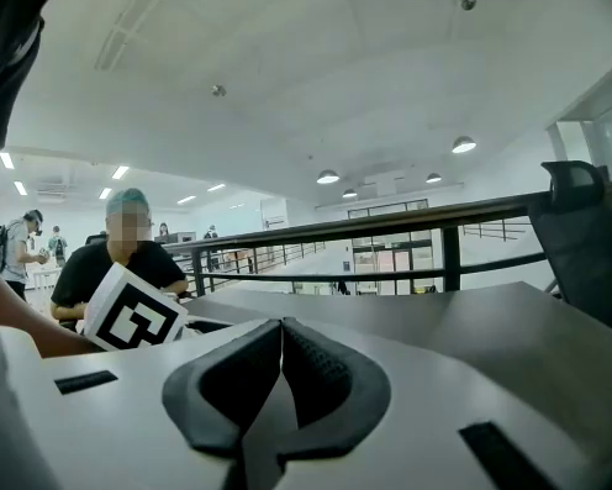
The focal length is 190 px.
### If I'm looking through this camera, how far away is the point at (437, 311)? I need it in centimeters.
Roughly 47.5 centimeters.

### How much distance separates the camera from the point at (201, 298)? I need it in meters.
Roughly 0.842 meters from the viewpoint.

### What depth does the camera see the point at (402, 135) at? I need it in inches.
168.2 inches.

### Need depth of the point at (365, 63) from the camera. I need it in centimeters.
Approximately 226.1 centimeters.

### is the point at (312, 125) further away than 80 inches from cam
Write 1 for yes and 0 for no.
1

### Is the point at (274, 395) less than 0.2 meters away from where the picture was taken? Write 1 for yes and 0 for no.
0

